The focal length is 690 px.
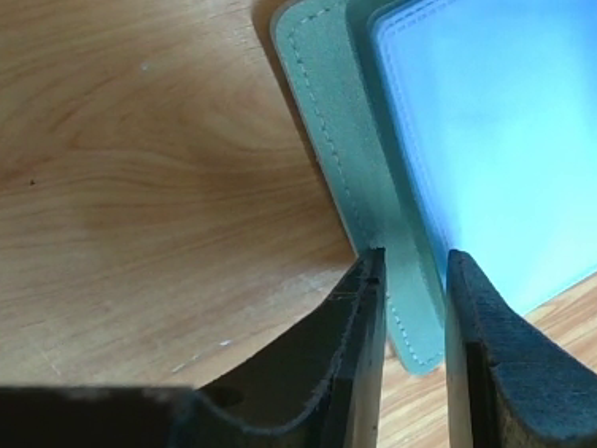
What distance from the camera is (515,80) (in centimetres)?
13.3

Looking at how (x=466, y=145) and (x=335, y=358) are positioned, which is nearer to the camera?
(x=335, y=358)

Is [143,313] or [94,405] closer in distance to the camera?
[94,405]

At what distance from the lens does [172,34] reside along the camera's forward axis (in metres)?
0.111

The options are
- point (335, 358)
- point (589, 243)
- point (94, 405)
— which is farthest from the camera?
point (589, 243)

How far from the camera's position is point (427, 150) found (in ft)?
0.437

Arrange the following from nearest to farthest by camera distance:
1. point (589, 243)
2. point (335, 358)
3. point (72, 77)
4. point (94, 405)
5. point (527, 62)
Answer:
point (94, 405)
point (335, 358)
point (72, 77)
point (527, 62)
point (589, 243)

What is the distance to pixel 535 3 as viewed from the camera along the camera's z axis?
0.412 ft

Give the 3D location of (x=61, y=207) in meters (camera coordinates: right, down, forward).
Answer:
(-0.038, -0.003, 0.120)

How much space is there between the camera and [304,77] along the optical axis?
4.80 inches

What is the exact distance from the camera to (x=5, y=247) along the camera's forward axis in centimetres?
12.0

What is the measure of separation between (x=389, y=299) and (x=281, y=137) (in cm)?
5.1

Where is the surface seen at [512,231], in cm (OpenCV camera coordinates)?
(5.0, 0.2, 15.4)

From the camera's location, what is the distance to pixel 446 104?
0.129 metres

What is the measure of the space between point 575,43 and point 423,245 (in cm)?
5.4

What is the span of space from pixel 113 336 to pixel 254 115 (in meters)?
0.050

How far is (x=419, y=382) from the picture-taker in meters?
0.185

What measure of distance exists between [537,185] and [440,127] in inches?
1.32

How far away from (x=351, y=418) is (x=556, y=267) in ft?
0.367

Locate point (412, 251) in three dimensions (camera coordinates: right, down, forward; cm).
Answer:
(2.6, 0.6, 15.3)

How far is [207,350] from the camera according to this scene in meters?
0.149

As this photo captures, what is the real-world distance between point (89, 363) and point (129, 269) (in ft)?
0.069

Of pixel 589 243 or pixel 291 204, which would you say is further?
pixel 589 243
